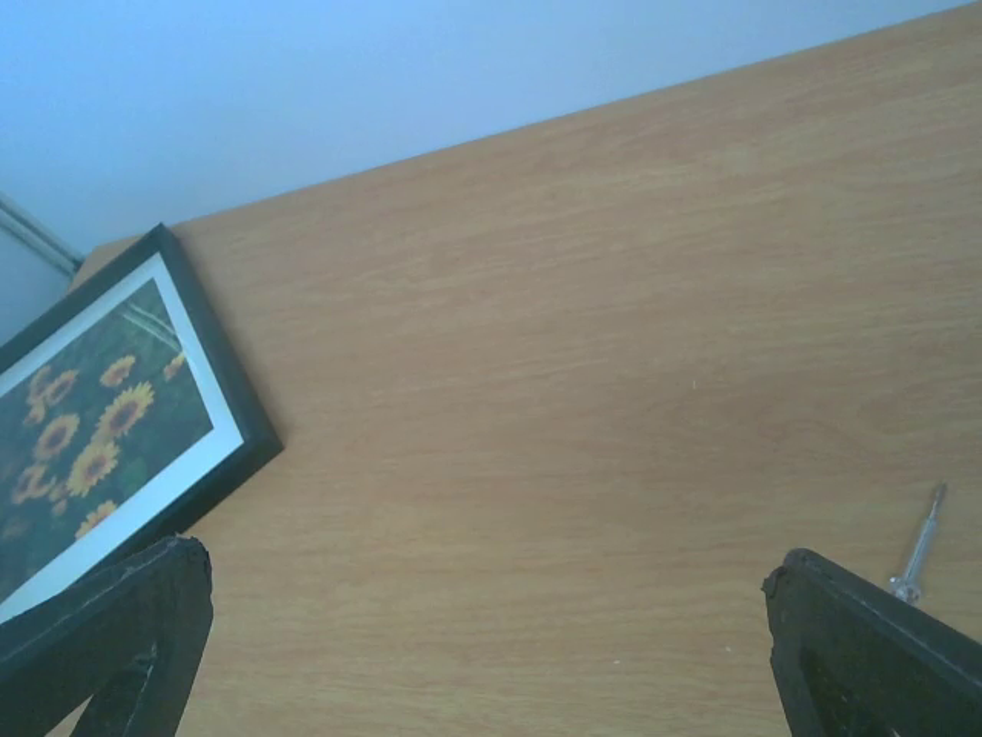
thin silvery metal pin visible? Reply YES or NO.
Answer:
YES
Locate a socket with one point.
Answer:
I'd need a view that shows the socket, and this one doesn't.
